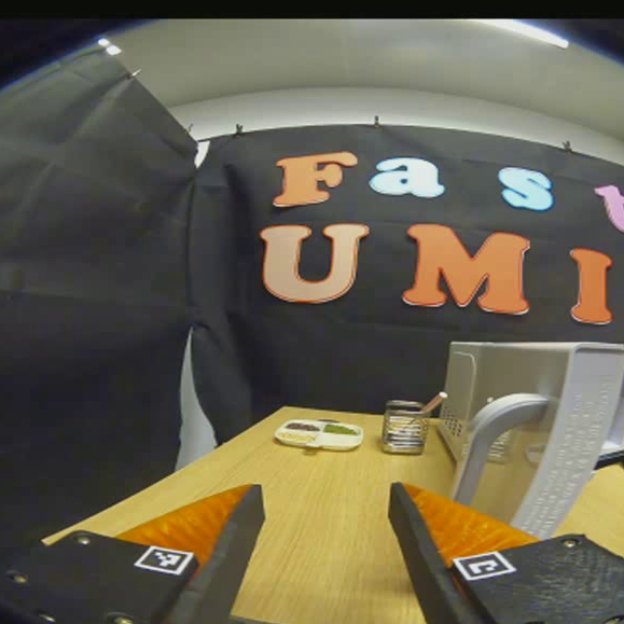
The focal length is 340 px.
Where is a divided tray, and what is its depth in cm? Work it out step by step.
Pixel: (319, 433)
Endpoints: (275, 430), (363, 438)
Apparent size = sqrt((363 - 275)^2 + (438 - 430)^2) = 88 px
Actual size: about 16.6 cm
Depth = focal length * actual size / apparent size = 340 * 16.6 / 88 = 64.1 cm
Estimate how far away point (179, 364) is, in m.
1.031
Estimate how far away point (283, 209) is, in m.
1.040
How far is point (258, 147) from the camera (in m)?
1.022
